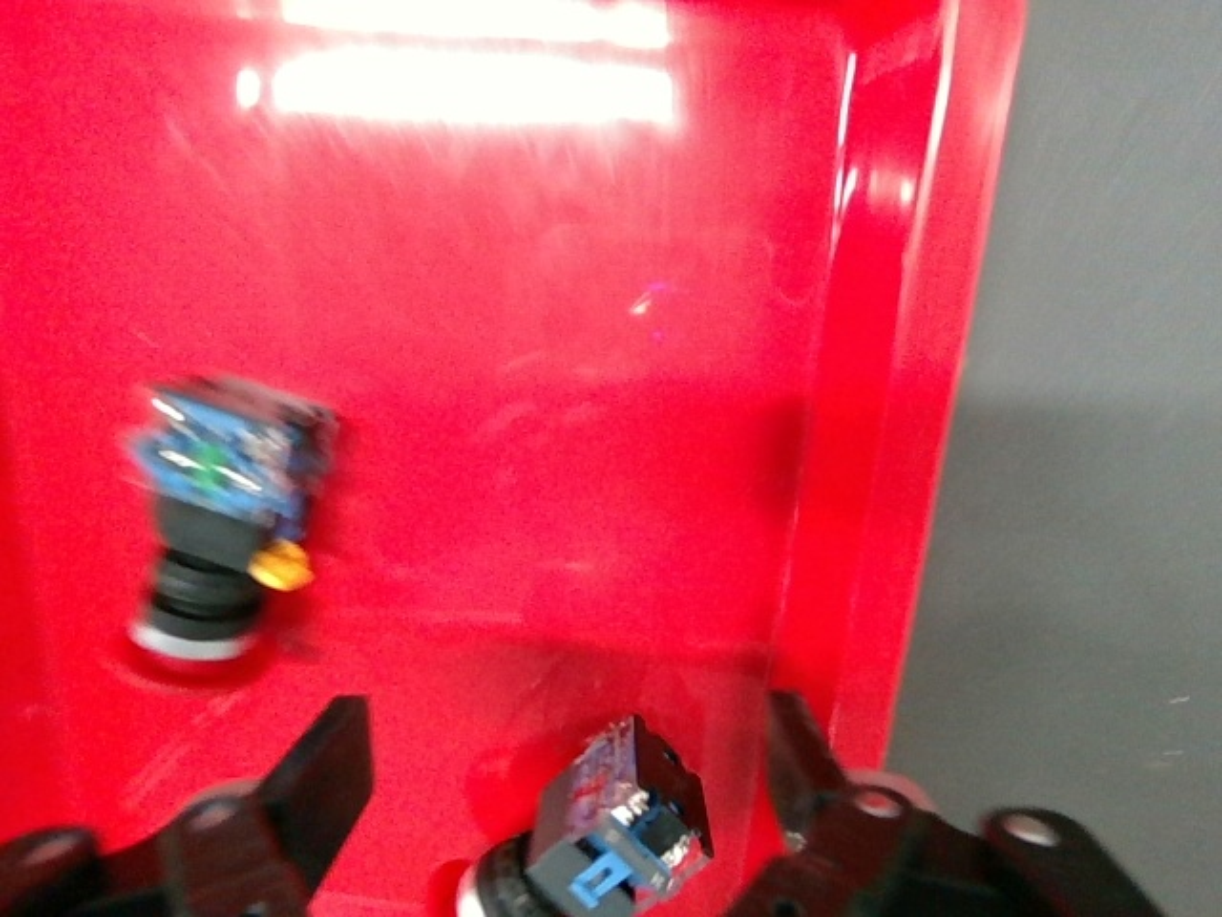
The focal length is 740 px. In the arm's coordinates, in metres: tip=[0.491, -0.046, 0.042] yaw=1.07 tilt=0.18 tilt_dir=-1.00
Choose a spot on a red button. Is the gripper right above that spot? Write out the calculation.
Red button: at (611, 831)
Going straight down, the gripper lands at: (593, 651)
Error right in the image: about 0.008 m
Error up in the image: about -0.023 m
Image right, in the arm's axes = (cos(yaw), sin(yaw)) = (cos(1.07), sin(1.07)) = (0.480, 0.877)
Image up, in the arm's axes = (-sin(yaw), cos(yaw)) = (-0.877, 0.480)
Move = error right * image right + error up * image up = 0.008 * (0.480, 0.877) + (-0.023) * (-0.877, 0.480) = (0.024, -0.004) m
New position = tip + move = (0.491, -0.046) + (0.024, -0.004) = (0.515, -0.050) m
Distance to move = sqrt(0.024^2 + (-0.004)^2) = 0.024 m
Lined up (within 0.02 m)? 0.024 >= 0.02, so no
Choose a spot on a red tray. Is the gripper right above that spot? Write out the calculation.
Red tray: at (575, 287)
Going straight down, the gripper lands at: (593, 651)
Error right in the image: about -0.002 m
Error up in the image: about 0.099 m
Image right, in the arm's axes = (cos(yaw), sin(yaw)) = (cos(1.07), sin(1.07)) = (0.480, 0.877)
Image up, in the arm's axes = (-sin(yaw), cos(yaw)) = (-0.877, 0.480)
Move = error right * image right + error up * image up = -0.002 * (0.480, 0.877) + 0.099 * (-0.877, 0.480) = (-0.088, 0.046) m
New position = tip + move = (0.491, -0.046) + (-0.088, 0.046) = (0.403, 0.000) m
Distance to move = sqrt((-0.088)^2 + 0.046^2) = 0.099 m
Lined up (within 0.02 m)? 0.099 >= 0.02, so no
